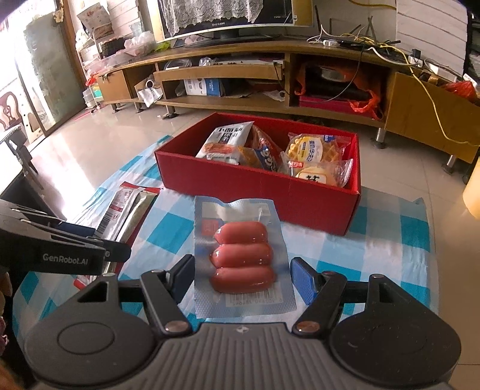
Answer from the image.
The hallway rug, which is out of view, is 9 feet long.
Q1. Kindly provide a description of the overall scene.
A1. Black gripper parts occupy the foreground, above a blue and white striped cloth laid on a tiled floor. A red open box holding several packets rests on the cloth, with further packets lying outside it. Behind them stands a wooden shelving unit with cables and assorted items, and part of a person is visible at the left.

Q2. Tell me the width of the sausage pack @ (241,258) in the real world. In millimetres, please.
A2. roughly 59 mm

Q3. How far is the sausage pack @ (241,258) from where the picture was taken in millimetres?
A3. roughly 134 mm

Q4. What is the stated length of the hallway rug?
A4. 9 feet.

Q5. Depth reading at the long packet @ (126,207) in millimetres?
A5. roughly 206 mm

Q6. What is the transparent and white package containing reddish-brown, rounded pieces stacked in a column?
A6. It appears to be a pack of sausages.

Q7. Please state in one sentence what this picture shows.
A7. The picture shows a robotic gripper positioned over a striped cloth on which a red box of packaged goods and some separate packets have been placed.

